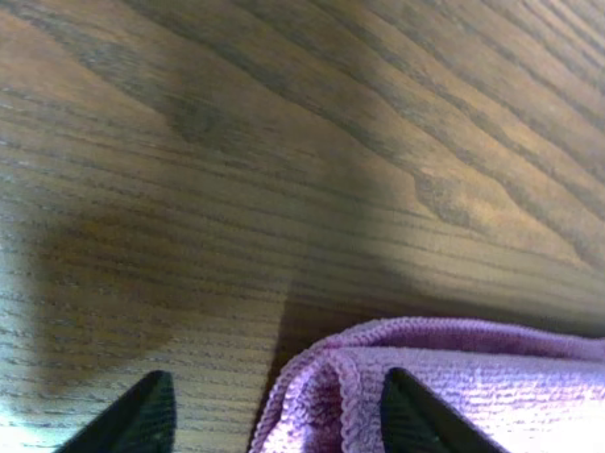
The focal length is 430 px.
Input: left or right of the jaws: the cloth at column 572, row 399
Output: right
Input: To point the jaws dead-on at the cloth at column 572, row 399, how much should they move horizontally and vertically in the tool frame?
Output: 3.7 inches right and 1.1 inches down
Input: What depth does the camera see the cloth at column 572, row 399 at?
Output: 5.1 inches
